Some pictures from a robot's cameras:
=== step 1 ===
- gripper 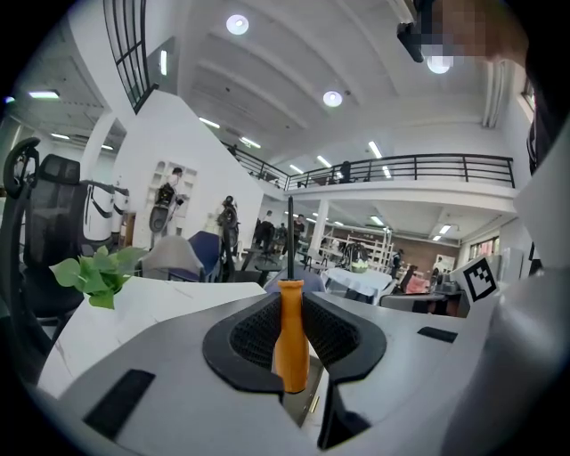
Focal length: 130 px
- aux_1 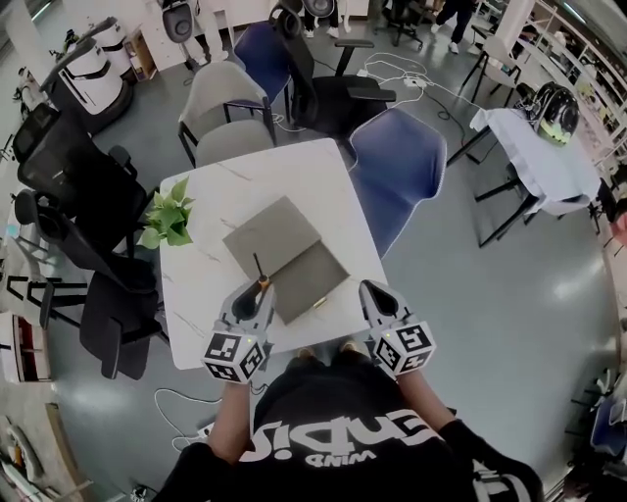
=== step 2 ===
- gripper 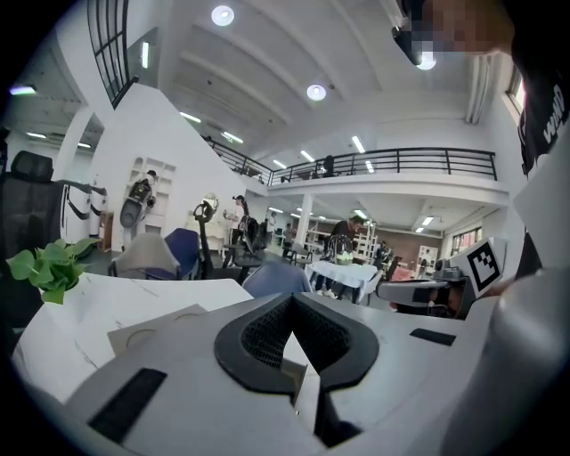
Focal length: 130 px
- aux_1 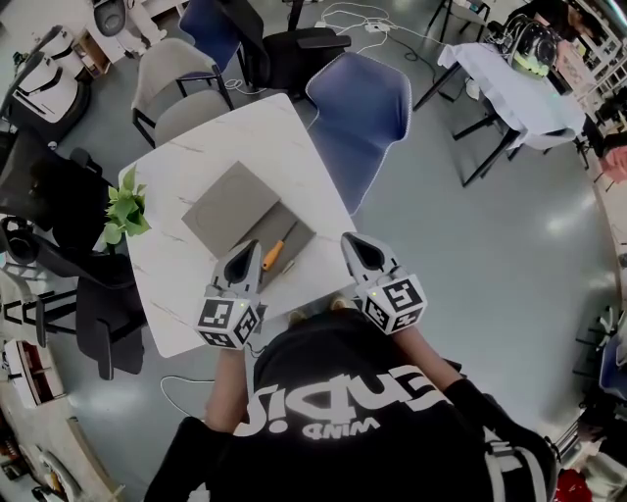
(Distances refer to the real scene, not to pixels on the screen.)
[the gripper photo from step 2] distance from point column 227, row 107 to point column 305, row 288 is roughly 626 cm
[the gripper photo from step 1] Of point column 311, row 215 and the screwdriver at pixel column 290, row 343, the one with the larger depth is point column 311, row 215.
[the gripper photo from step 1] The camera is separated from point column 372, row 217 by 436 cm.
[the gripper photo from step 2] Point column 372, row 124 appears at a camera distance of 341 cm.
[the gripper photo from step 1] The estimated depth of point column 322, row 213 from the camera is 381 cm.
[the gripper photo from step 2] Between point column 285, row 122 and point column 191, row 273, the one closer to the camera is point column 191, row 273.
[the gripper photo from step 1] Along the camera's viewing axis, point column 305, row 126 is 451 cm out.
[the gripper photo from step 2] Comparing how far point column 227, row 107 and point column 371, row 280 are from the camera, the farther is point column 227, row 107.
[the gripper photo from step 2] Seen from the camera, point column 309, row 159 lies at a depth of 606 cm.
